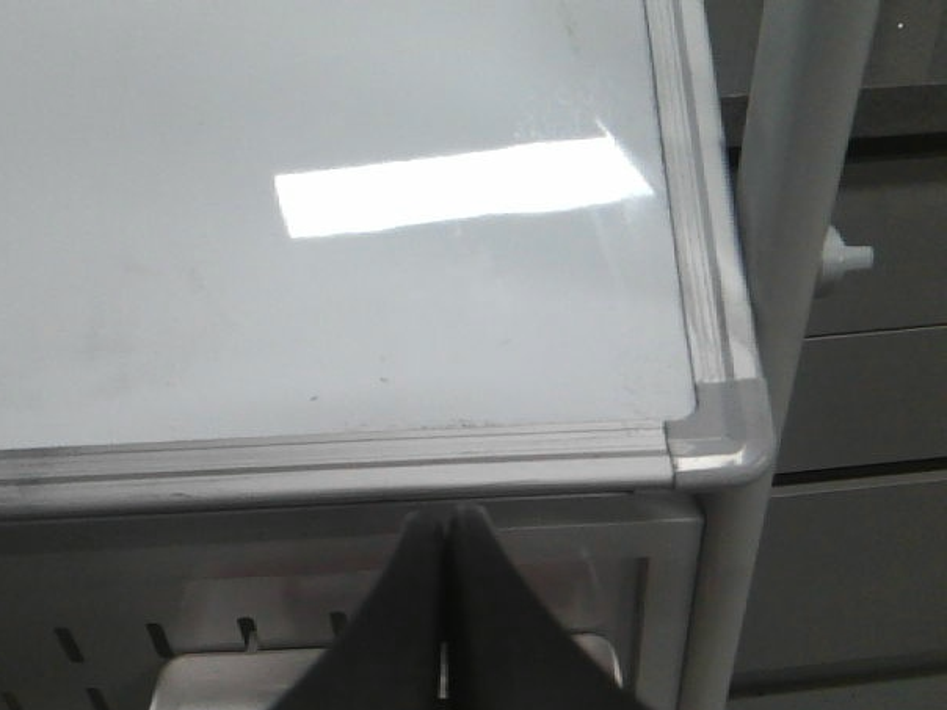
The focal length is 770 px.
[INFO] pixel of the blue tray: no blue tray in this image
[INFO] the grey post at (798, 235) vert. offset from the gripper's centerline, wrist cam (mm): up by 25
